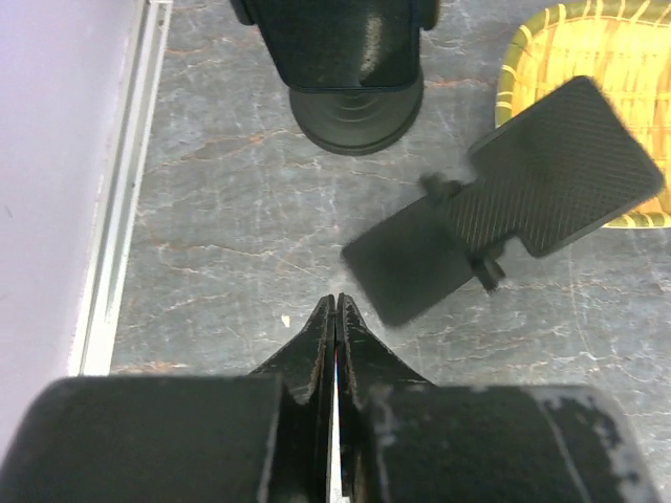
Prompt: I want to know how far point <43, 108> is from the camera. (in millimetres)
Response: 341

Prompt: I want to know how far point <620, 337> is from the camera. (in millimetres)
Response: 301

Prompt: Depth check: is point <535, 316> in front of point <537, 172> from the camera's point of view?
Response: No.

